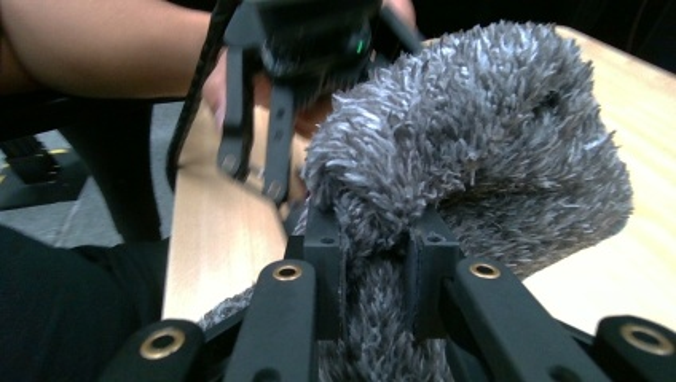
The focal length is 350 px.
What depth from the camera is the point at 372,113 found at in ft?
0.28

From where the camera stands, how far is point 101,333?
8.78 inches

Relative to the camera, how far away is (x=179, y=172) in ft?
1.02

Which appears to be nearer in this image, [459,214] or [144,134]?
[459,214]

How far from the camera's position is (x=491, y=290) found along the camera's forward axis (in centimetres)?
6.3

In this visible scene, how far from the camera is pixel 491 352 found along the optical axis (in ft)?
0.17

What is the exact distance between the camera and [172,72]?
27.3 centimetres

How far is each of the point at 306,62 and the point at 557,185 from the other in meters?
0.10

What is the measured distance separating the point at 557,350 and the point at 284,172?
0.11 m

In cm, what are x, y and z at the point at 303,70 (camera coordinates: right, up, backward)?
(-1.4, 5.2, -14.9)

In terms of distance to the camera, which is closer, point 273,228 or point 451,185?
point 451,185

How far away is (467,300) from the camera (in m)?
0.06

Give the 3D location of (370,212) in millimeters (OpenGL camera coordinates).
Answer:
(8, -5, -83)

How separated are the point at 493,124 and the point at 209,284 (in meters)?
0.20

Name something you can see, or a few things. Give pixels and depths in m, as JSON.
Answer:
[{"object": "grey fluffy cloth", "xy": [479, 159], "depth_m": 0.085}]

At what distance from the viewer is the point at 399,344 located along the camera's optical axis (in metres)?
0.08

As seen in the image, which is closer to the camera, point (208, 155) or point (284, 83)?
point (284, 83)

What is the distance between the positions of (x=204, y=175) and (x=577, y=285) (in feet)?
0.98
